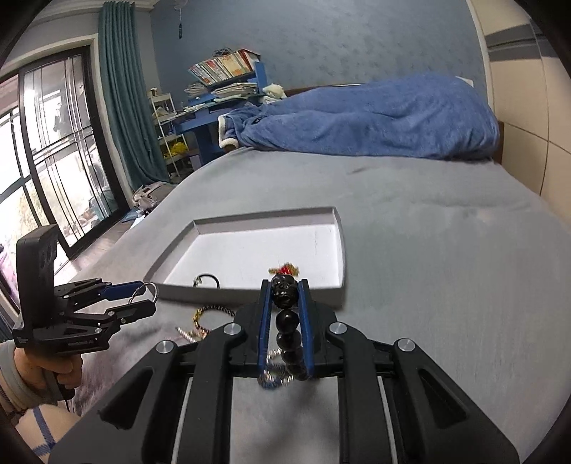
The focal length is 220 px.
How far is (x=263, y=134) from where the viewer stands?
102.6 cm

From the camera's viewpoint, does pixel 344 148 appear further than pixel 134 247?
Yes

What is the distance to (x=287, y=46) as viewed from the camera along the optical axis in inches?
51.80

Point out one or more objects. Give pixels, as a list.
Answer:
- large window [43,161]
- black bead bracelet [286,303]

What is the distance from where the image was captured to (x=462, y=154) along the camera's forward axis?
0.621 meters

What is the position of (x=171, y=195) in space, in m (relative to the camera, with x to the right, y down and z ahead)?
(-0.403, -0.140, 0.714)

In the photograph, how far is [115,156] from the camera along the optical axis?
1540mm

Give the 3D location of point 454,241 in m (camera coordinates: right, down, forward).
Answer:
(0.294, 0.013, 0.292)

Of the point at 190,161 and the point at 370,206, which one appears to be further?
the point at 190,161

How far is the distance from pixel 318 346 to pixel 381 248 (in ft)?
0.961

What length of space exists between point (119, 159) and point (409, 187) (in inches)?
88.40

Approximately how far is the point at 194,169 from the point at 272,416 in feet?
7.333

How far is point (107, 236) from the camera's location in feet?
4.994

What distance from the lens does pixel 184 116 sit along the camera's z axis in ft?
4.934

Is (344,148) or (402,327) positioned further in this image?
(344,148)

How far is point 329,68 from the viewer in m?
1.345

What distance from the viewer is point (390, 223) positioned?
14.82 inches

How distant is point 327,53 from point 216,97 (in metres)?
0.947
